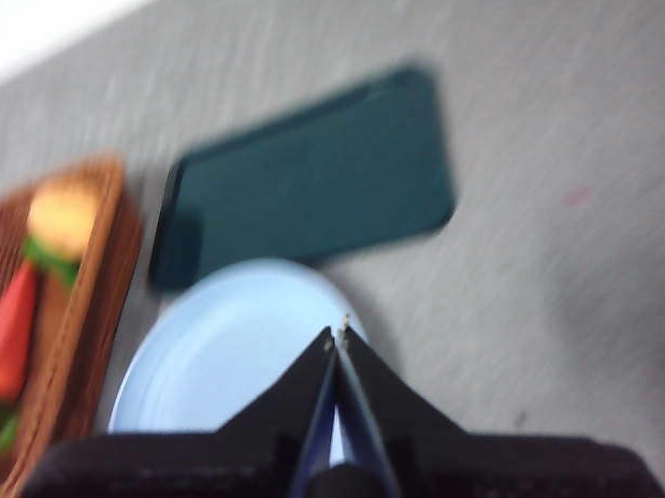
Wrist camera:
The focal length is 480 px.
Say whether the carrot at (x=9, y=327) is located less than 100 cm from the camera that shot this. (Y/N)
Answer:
Y.
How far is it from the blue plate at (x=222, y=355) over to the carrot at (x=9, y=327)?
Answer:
~0.233 m.
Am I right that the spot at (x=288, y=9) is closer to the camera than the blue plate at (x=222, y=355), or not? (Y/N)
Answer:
N.
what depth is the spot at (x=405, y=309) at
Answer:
~0.303 m.
